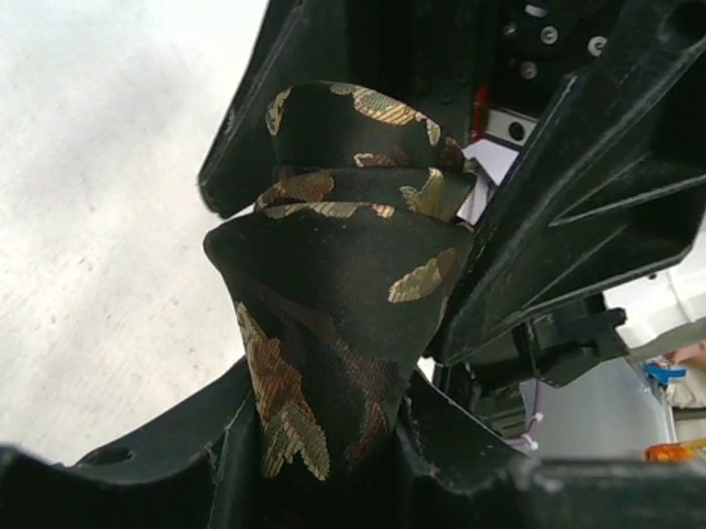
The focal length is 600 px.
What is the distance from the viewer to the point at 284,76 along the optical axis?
0.174m

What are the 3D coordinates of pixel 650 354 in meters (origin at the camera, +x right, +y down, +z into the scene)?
(0.229, 0.070, 0.454)

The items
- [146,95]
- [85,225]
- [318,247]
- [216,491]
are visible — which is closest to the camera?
[216,491]

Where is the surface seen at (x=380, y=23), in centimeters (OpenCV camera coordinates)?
(0.9, -7.8, 19.5)

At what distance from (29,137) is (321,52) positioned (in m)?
0.218

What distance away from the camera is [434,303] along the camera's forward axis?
10.2cm

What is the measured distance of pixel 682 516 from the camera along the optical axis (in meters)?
0.031

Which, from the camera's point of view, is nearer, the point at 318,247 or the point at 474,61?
the point at 318,247

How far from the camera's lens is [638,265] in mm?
149

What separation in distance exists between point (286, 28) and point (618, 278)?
0.370 feet

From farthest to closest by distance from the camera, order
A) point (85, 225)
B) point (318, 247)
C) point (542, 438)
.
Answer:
point (542, 438)
point (85, 225)
point (318, 247)

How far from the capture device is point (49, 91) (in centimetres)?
34.3

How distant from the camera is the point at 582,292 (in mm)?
145

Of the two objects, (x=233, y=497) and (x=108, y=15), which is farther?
(x=108, y=15)

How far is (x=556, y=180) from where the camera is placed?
4.78 inches

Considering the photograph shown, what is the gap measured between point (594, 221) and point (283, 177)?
79 millimetres

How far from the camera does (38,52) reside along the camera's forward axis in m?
0.348

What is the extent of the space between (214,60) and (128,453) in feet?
1.446

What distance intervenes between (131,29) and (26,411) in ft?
0.891

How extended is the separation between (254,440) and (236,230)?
3.4cm

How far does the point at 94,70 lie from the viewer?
0.374 meters

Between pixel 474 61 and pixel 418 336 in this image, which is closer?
pixel 418 336

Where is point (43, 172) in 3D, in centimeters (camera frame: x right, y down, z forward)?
(-16.6, -4.9, 31.9)
